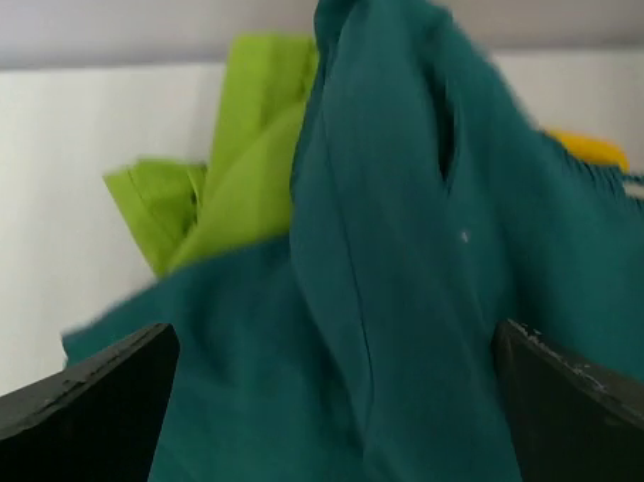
Operator: Guess how far the spot at pixel x=390, y=336 is from the lens.
Robot: 18.5 centimeters
Operator: Now find how far the spot at pixel x=229, y=311 is from the spot at pixel x=538, y=479.
Robot: 16.6 centimeters
Operator: Check which of the spot at pixel x=65, y=451 and the spot at pixel x=199, y=382 is farther from the camera.
Robot: the spot at pixel x=199, y=382
Operator: What's the distance from my viewpoint to the spot at pixel x=538, y=479?
Robot: 11.4 centimeters
Operator: Range to the spot at pixel x=21, y=254?
Robot: 43.0 centimeters
Operator: What's the camera's distance to the spot at pixel x=229, y=311?
Robot: 25.2 centimeters
